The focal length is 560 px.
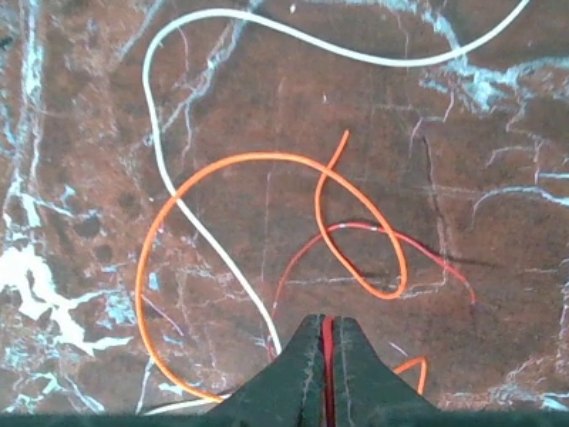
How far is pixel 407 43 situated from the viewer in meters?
0.245

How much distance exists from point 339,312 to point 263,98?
0.103 metres

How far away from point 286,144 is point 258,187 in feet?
0.077

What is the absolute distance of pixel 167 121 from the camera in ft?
0.906

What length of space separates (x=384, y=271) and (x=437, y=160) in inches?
2.11

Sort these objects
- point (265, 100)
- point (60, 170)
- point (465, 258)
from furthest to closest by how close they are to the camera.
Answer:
point (60, 170) → point (265, 100) → point (465, 258)

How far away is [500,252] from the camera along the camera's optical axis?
0.757 feet

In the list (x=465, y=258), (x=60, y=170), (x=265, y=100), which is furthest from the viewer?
(x=60, y=170)

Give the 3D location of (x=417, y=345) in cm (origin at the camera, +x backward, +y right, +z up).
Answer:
(-24.0, 5.9, -5.8)

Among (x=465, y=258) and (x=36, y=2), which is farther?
(x=36, y=2)

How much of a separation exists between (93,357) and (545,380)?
216 mm

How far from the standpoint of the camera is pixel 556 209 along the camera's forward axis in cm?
22.5

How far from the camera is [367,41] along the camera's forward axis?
25.0 centimetres

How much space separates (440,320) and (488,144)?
0.258 feet

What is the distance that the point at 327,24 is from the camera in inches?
10.04

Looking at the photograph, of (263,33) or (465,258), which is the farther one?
(263,33)

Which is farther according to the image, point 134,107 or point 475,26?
point 134,107

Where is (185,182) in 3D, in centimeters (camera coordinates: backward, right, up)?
(-27.3, -4.6, 1.4)

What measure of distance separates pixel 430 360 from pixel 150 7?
8.30 inches

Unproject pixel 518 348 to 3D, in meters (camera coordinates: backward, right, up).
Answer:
(-0.227, 0.100, -0.057)

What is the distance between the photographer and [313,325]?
131 millimetres

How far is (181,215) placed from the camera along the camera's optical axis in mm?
273

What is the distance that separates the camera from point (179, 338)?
272 mm
